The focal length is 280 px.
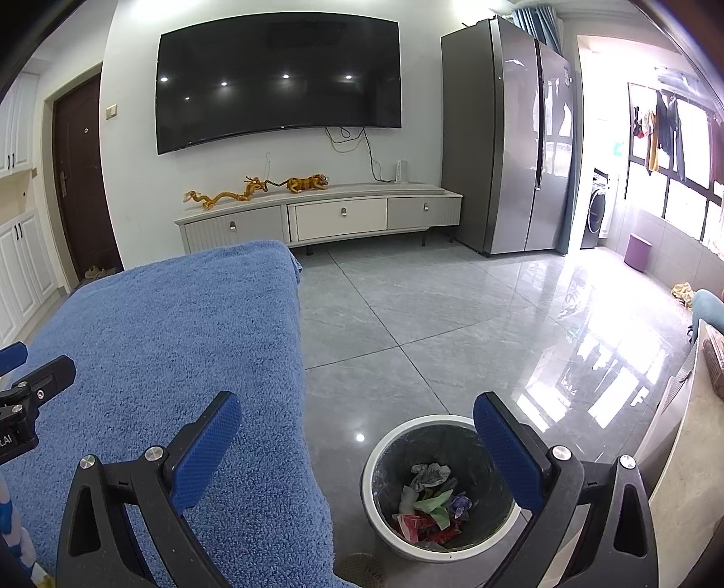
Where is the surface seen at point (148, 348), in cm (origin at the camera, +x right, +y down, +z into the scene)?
(-25.4, 4.1, 26.6)

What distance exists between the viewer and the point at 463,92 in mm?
1350

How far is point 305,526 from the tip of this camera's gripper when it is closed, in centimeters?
10.0

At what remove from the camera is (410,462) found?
0.461m

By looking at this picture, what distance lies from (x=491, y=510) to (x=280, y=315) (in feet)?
1.471

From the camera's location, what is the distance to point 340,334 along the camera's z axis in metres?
1.049

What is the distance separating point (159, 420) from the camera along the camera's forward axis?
0.188m

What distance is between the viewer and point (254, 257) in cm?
47.0

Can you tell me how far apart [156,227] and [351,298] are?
136.1 cm

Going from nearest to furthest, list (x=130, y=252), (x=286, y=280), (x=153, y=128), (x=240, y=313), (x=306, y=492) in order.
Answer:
(x=306, y=492) < (x=240, y=313) < (x=286, y=280) < (x=153, y=128) < (x=130, y=252)

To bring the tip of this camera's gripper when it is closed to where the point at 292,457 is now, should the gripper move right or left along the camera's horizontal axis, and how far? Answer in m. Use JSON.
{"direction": "left", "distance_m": 0.047}

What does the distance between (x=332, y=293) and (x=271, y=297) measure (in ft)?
3.166

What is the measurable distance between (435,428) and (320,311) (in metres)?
0.830

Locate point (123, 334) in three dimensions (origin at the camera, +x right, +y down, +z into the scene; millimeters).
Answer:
(-327, 28, 287)

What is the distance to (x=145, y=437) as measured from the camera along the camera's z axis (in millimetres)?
170

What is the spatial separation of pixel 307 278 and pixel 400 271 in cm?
50.5

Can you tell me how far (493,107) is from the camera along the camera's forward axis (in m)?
1.189

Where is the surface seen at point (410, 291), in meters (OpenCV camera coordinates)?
(0.254, -0.109, 1.320)

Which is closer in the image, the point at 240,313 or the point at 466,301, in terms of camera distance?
the point at 240,313

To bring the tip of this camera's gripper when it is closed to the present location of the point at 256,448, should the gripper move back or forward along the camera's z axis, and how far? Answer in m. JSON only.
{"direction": "forward", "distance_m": 0.049}

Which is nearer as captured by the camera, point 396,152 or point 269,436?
point 269,436

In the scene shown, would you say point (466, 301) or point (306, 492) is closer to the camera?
point (306, 492)

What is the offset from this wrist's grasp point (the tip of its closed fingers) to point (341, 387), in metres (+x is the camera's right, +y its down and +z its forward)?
(-0.048, 0.185, 0.700)

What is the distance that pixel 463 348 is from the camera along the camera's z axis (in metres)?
0.975

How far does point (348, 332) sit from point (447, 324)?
40.7 centimetres

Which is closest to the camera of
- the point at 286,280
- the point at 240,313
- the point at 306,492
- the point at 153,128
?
the point at 306,492

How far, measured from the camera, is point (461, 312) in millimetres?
1176
